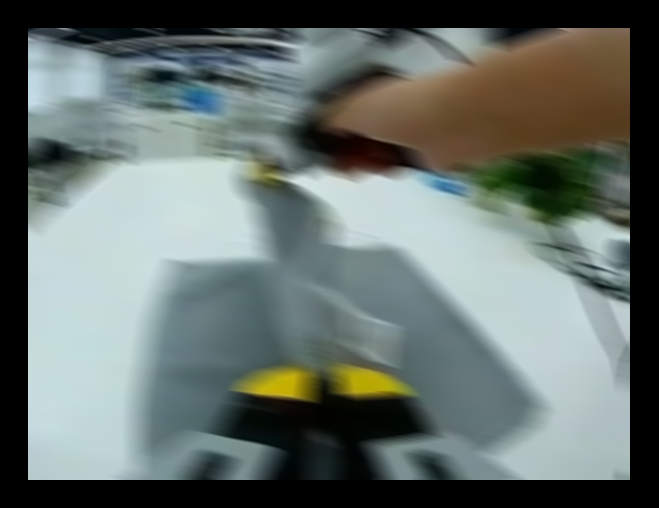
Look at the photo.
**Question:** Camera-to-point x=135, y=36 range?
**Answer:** 3.874m.

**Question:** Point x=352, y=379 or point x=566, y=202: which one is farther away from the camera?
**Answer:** Point x=566, y=202.

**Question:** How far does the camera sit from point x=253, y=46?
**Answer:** 5.003m.

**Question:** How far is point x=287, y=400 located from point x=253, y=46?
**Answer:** 6.790m.

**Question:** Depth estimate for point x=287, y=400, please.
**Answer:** 0.088m.

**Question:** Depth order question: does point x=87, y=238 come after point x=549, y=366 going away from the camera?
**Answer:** Yes.

